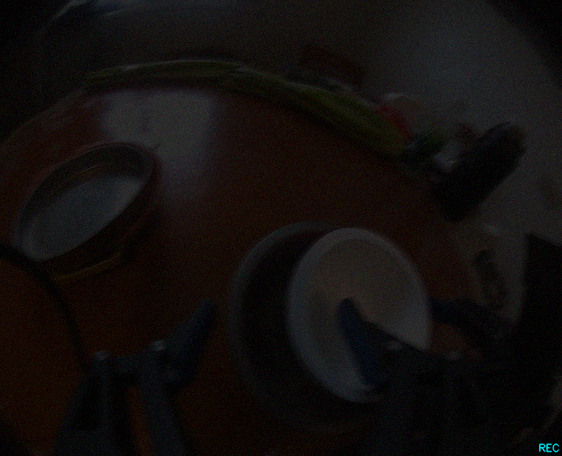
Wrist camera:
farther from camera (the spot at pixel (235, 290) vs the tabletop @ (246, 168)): The tabletop @ (246, 168)
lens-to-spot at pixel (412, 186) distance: 37.3 cm
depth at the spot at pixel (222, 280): 15.9 cm
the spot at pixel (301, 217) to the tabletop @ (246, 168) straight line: 8.5 cm
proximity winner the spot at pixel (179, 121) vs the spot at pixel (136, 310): The spot at pixel (136, 310)
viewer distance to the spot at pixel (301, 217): 21.8 cm
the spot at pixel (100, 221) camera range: 11.8 cm
